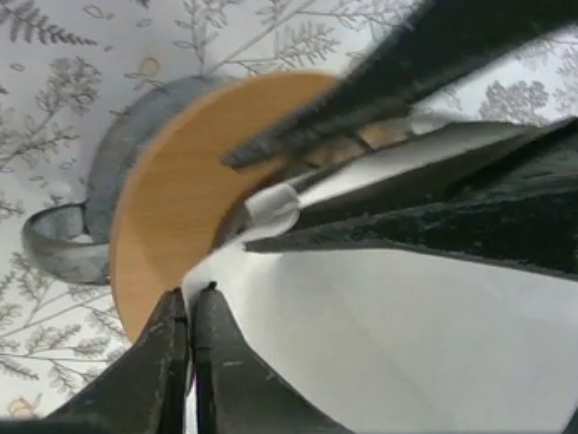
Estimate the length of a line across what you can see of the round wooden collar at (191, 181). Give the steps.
Physical span ≈ 8.5 cm
Endpoints: (111, 278), (283, 73)
Span in the image = √((283 - 111)² + (278 - 73)²) = 268 px
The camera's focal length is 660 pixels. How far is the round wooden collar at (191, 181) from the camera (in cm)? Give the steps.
Distance = focal length × physical span / span in the image = 660 × 8.5 / 268 = 20.9 cm
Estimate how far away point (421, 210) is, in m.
0.113
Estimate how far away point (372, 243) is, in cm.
12.4
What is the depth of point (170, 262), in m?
0.209
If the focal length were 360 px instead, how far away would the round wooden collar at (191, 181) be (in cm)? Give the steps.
Distance = focal length × physical span / span in the image = 360 × 8.5 / 268 = 11.4 cm
